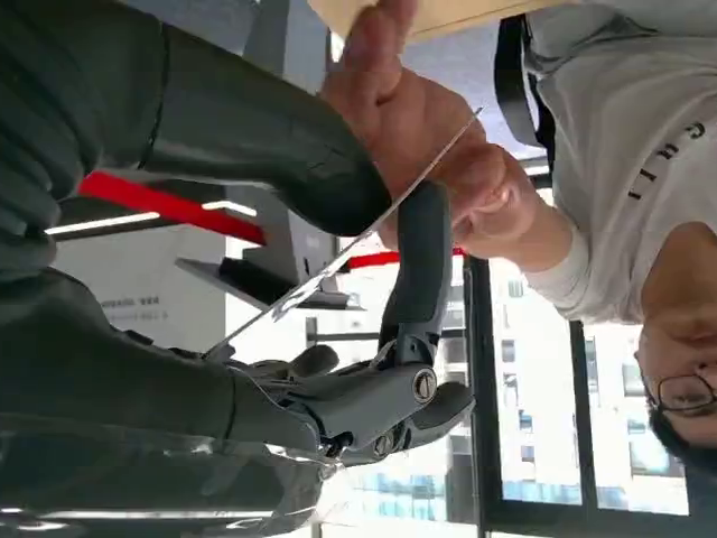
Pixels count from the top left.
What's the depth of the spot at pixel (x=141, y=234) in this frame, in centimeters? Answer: 330.0
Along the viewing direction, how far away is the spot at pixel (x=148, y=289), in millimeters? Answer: 3164
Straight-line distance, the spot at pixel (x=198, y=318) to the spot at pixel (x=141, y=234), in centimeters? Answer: 78.1
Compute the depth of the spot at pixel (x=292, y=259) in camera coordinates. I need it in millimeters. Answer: 1203
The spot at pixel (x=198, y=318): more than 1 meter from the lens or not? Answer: Yes
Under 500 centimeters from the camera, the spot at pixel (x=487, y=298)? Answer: Yes
